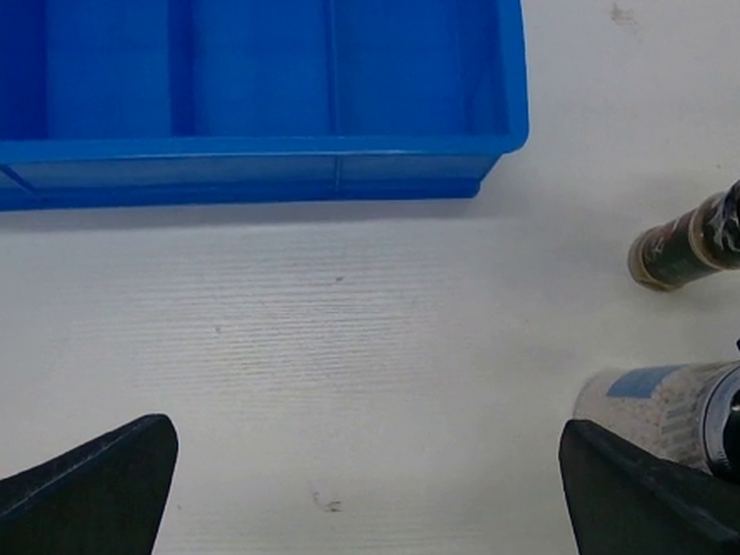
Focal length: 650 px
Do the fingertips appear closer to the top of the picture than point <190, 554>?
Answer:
yes
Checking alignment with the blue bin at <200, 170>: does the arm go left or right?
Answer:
left
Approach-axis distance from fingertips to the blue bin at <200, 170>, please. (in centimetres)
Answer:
19.6 cm
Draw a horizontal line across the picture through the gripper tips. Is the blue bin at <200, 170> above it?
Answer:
yes
